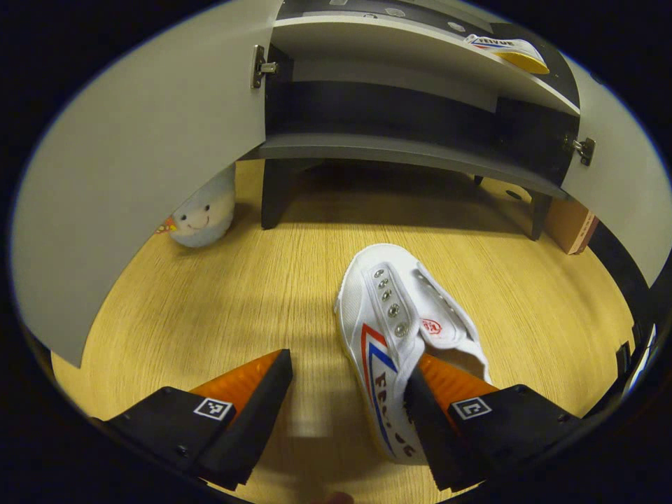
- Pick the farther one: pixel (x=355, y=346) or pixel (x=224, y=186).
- Looks like pixel (x=224, y=186).
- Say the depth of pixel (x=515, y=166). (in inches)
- Its depth is about 9.9 inches.
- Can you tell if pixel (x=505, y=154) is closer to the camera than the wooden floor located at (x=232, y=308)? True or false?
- false
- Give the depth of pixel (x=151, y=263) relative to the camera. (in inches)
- Somewhere near 9.4 inches.
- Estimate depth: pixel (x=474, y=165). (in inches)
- I'd estimate 8.3 inches.
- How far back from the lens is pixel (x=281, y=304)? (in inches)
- That's 8.3 inches.
